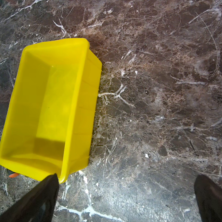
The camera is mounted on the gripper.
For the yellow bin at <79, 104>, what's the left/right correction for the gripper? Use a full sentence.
Laterally, the yellow bin at <79, 104> lies away from the gripper tips by 7.6 cm to the left.

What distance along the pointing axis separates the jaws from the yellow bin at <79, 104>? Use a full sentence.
Only counting the approach direction, the yellow bin at <79, 104> is forward of the fingertip plane by 14.9 cm.

